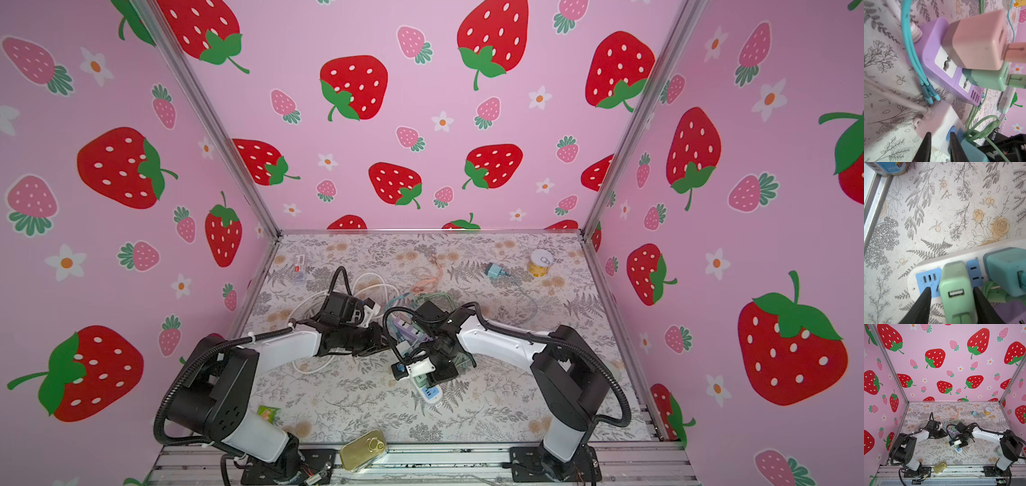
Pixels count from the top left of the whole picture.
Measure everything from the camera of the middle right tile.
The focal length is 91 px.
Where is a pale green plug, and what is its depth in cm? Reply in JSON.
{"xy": [956, 288], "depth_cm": 7.1}
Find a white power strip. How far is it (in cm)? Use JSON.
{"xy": [977, 251], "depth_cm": 11.5}
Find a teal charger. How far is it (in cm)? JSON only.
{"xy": [1017, 271], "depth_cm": 6.7}
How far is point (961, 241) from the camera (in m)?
0.144
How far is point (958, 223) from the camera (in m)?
0.142
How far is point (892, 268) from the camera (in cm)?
14.3
